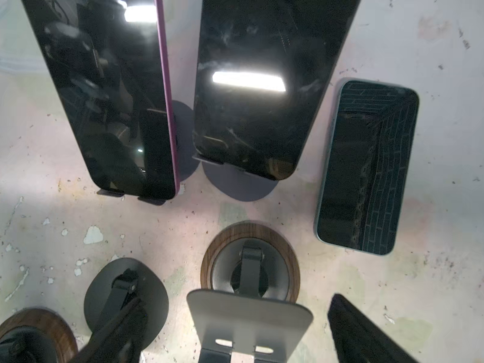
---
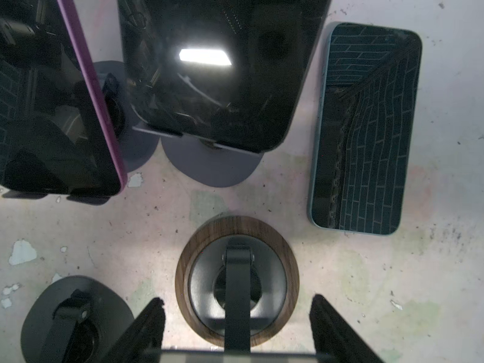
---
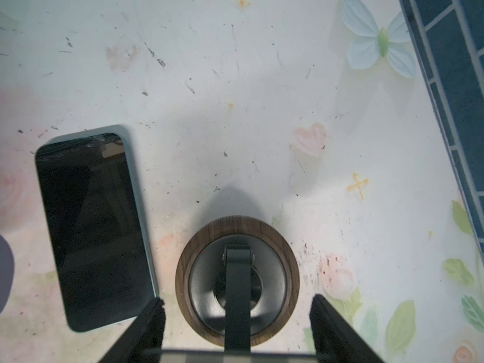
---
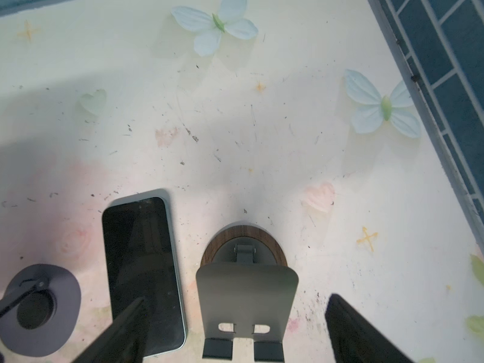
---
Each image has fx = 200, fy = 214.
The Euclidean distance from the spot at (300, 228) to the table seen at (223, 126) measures one hundred forty-six millimetres.
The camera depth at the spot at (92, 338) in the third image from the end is one hundred forty-five millimetres.
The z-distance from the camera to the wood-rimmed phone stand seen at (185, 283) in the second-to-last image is one hundred forty-three millimetres.
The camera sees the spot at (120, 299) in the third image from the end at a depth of one hundred fifty-three millimetres.
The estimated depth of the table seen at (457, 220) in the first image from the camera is one hundred ninety-seven millimetres.
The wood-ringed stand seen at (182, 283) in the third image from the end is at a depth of one hundred twenty-nine millimetres.
